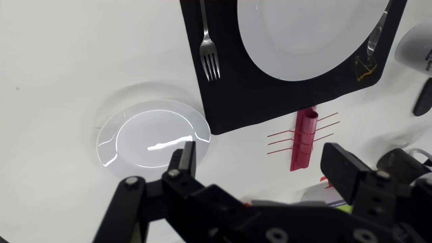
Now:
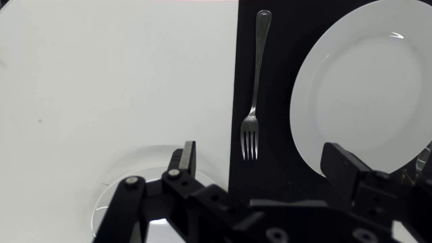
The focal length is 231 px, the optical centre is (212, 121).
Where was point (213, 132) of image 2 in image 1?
[175, 63]
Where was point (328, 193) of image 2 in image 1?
[291, 92]
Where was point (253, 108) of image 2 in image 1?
[206, 30]
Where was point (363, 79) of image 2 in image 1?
out of view
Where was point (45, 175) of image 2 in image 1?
[44, 132]
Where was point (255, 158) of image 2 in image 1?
[218, 77]
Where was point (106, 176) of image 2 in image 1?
[95, 121]
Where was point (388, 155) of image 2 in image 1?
[338, 46]
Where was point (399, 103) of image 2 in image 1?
out of view
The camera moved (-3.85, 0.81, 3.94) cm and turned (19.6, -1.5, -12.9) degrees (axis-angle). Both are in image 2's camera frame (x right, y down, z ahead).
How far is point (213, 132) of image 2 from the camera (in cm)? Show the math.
Match in image 1: (175, 63)
Lens distortion: small
Corrected for the turn = (175, 63) rotated by (-19.6, 1.5, 12.9) degrees = (187, 137)
Parallax in x = 187 − 213 = -26 px
Pixels from centre = 187 − 212 = -25 px
Depth = (focal length × move right − pixels from centre × move ahead) / parallax = (231 × (-3.85) − (-25) × 3.94) / (-26) = (-889.35 − (-98.5)) / (-26) = -790.85 / (-26) = 30.4 cm
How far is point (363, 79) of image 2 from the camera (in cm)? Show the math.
Match in image 1: out of view, so can't triangulate
Depth by eye ≈ 30.2 cm
